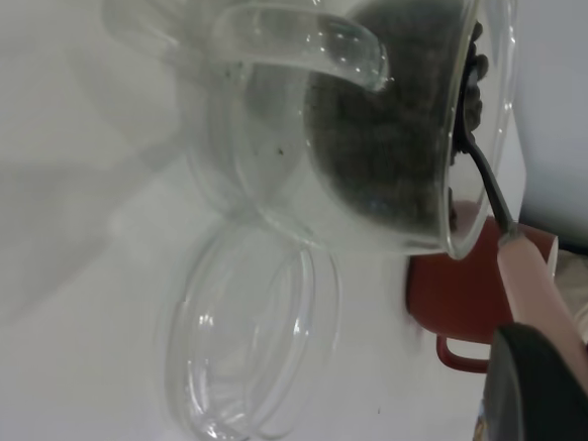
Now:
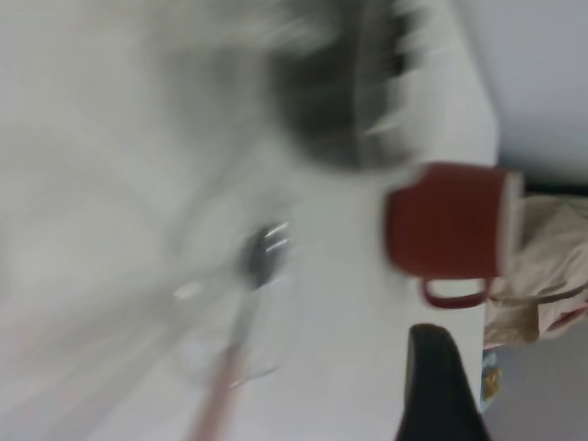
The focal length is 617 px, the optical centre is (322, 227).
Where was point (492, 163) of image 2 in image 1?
[518, 217]
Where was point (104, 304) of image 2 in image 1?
[102, 345]
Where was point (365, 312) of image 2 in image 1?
[379, 365]
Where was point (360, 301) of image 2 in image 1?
[376, 352]
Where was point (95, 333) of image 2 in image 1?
[85, 381]
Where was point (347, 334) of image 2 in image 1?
[357, 389]
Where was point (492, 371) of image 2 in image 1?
hidden
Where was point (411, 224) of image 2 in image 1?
[443, 276]
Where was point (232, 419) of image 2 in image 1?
out of view
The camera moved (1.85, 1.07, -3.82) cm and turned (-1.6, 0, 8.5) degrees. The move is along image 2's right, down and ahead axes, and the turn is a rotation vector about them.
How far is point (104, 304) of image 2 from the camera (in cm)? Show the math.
Match in image 1: (102, 345)
Lens distortion: small
Without the rotation = (102, 345) rotated by (1.6, 0, -8.5) degrees = (122, 358)
Disparity in y = 358 − 304 = 54 px
Pixels from centre = 358 − 227 = 131 px
Depth = (focal length × move down − pixels from centre × move ahead) ÷ disparity = (617 × 1.07 − 131 × (-3.82)) ÷ 54 = (660.19 − (-500.42)) ÷ 54 = 1160.61 ÷ 54 = 21.5 cm
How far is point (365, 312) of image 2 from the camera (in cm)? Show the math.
Match in image 1: (379, 365)
Lens distortion: small
Without the rotation = (379, 365) rotated by (1.6, 0, -8.5) degrees = (397, 337)
Disparity in x = 397 − 365 = 32 px
Pixels from centre = 397 − 322 = 75 px
Depth = (focal length × move right − pixels from centre × move ahead) ÷ disparity = (617 × 1.85 − 75 × (-3.82)) ÷ 32 = (1141.45 − (-286.5)) ÷ 32 = 1427.95 ÷ 32 = 44.6 cm
